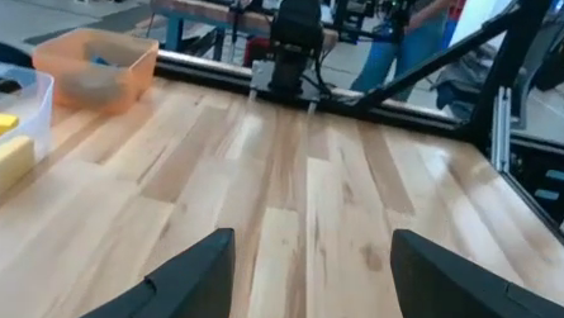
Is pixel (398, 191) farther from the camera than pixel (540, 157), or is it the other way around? Pixel (540, 157)
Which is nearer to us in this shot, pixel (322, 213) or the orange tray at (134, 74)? Pixel (322, 213)
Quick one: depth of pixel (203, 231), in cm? Around 37.1 cm
